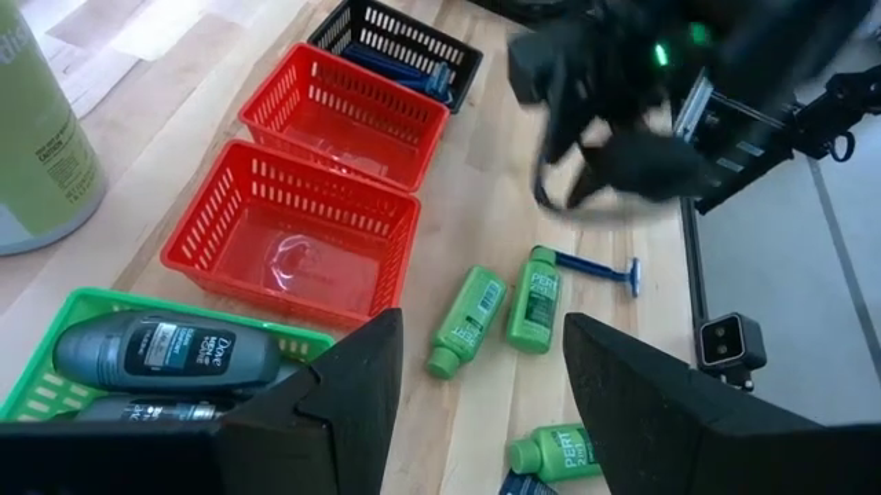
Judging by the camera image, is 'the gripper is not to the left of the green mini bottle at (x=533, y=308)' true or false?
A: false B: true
A: false
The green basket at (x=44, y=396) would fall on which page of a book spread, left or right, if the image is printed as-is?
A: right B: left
B: left
